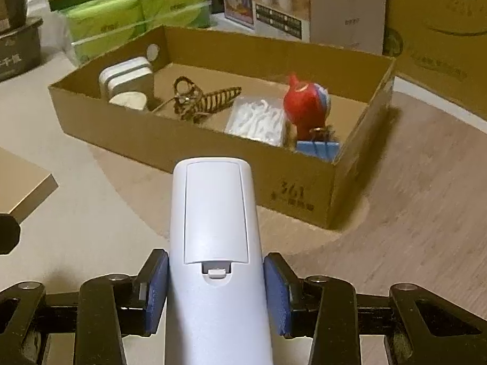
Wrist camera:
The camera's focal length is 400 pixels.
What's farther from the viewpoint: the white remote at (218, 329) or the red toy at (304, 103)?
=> The red toy
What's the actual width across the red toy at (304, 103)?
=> ~0.042 m
